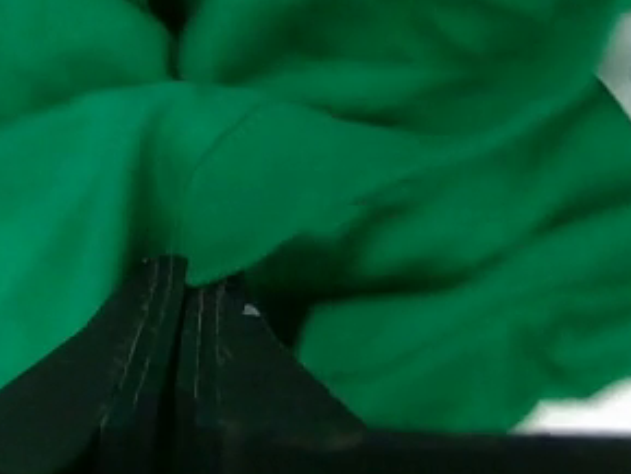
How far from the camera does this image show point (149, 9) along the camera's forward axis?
0.168 m

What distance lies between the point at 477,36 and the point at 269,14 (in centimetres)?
4.0

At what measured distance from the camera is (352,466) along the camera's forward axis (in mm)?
34

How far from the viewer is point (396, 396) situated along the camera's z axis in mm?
195

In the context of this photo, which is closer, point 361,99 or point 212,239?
point 212,239

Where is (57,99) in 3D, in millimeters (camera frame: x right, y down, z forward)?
(-51, -27, 163)

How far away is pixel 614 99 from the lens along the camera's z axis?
17.6cm

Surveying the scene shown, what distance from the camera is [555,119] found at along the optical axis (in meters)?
0.181

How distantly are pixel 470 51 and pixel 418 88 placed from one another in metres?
0.012

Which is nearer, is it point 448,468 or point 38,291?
point 448,468

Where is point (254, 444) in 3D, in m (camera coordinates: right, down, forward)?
(-0.002, 0.008, 0.034)

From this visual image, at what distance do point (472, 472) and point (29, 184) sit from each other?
0.437 feet

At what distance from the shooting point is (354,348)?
0.621 feet

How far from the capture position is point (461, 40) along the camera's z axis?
0.537ft

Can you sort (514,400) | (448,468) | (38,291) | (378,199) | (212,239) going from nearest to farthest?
(448,468)
(212,239)
(38,291)
(378,199)
(514,400)

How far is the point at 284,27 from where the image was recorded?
155 mm

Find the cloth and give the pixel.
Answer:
[210,202]

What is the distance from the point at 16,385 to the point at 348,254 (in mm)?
102
